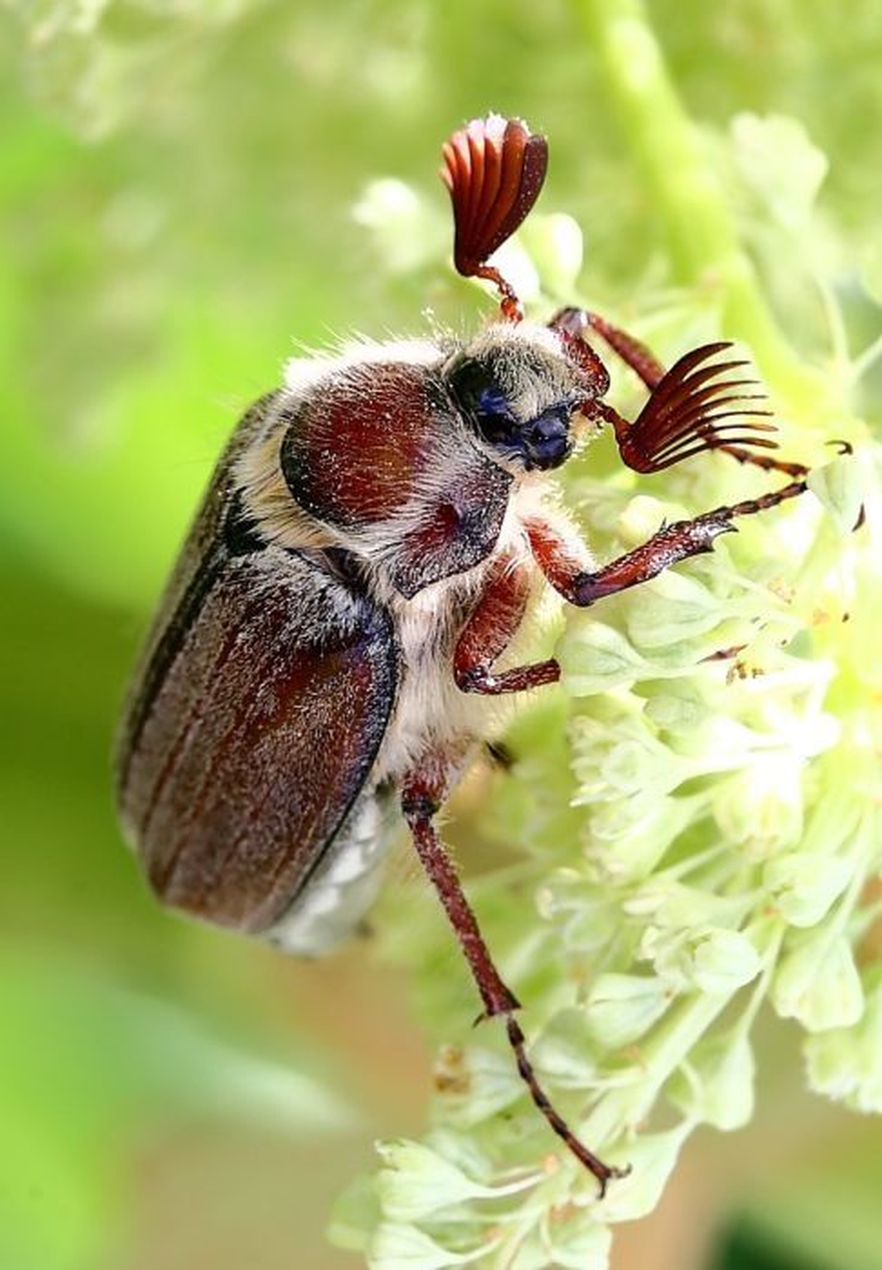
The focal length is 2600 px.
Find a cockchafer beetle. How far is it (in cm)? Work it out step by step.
Location: (394, 594)
Opposite edges: (213, 920), (547, 151)
Span in the image = √((547 − 213)² + (920 − 151)²) = 838 px
Actual span ≈ 3.3 cm
Depth = focal length × actual span ÷ span in the image = 2600 × 3.3 ÷ 838 = 10.2 cm
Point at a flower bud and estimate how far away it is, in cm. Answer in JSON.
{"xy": [420, 1182], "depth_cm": 9.1}
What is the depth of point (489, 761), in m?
0.104
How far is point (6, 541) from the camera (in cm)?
13.9
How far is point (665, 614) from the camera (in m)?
0.087
